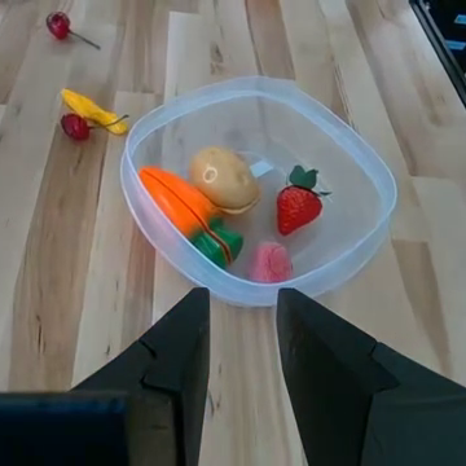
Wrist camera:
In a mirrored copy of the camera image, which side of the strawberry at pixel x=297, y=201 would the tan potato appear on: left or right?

Right.

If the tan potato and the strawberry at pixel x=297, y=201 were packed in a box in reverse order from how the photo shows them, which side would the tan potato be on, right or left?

Right.

